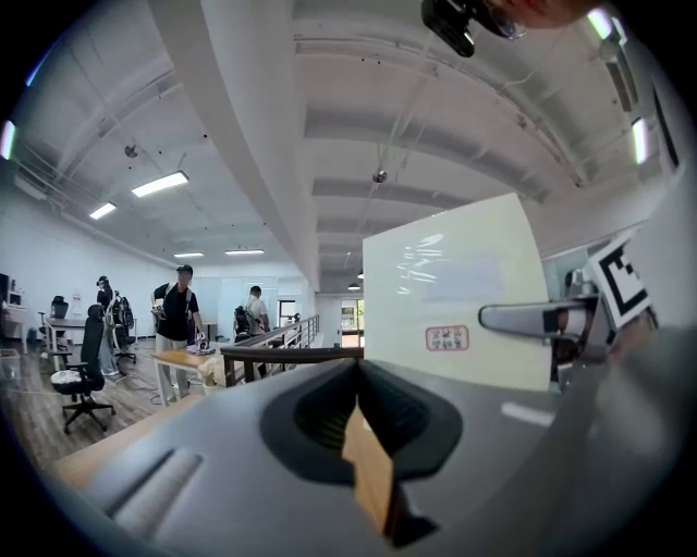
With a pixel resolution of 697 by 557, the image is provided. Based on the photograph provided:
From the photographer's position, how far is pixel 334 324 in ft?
21.09

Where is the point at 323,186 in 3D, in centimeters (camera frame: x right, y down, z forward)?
(-55.9, -188.9, 311.0)

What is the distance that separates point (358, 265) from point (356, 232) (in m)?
2.03

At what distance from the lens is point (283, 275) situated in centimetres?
522.2

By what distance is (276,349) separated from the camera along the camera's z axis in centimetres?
83.3

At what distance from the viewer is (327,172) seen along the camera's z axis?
2.76 metres

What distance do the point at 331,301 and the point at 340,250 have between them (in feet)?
6.89

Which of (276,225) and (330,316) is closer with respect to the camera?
(276,225)

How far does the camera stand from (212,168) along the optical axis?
209.4 cm

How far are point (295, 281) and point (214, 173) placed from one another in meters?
3.84

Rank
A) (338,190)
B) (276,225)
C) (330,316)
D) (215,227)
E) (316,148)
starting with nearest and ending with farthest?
(276,225), (316,148), (338,190), (215,227), (330,316)

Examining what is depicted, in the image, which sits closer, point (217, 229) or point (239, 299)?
point (217, 229)

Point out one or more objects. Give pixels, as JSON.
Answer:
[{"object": "board", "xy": [451, 288]}]

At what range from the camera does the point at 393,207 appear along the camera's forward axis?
12.622 ft

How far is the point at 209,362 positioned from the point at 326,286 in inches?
234.89

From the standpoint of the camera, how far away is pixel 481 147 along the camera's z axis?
1.89 meters

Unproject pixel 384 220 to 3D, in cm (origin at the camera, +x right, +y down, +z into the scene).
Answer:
(95.6, -163.0, 444.3)

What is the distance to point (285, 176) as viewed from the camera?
4.890 ft
